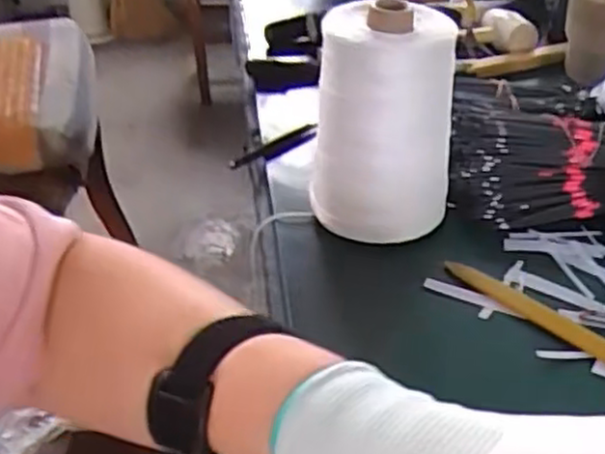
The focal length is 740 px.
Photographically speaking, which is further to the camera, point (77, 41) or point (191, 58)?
point (191, 58)

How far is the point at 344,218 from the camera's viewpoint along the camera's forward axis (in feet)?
1.928

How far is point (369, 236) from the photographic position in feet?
1.934

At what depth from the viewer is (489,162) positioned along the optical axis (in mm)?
628

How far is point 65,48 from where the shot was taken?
4.536 feet

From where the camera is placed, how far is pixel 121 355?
1.051 ft

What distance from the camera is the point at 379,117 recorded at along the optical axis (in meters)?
0.533

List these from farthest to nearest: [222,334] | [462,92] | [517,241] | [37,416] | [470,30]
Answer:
[470,30] > [37,416] > [462,92] > [517,241] > [222,334]

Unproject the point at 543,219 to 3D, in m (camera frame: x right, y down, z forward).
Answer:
(0.209, -0.006, 0.618)

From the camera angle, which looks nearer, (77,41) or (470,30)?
(470,30)

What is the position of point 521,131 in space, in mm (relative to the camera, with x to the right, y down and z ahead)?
(192, -83, 634)

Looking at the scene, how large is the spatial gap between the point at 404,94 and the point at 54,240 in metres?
0.272

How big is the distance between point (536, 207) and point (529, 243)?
0.036 meters

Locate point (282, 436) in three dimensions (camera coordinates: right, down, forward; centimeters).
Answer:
(-0.7, 7.2, 25.1)

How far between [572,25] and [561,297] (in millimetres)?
424

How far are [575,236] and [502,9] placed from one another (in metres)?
0.452

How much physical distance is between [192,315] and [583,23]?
2.210 feet

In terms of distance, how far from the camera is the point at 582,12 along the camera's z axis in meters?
0.819

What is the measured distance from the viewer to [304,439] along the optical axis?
9.60 inches

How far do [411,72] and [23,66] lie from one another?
3.217 feet

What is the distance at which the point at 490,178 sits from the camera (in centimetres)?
62.3

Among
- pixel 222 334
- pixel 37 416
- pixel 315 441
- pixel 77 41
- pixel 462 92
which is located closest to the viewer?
pixel 315 441

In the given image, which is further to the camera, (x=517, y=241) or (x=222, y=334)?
(x=517, y=241)
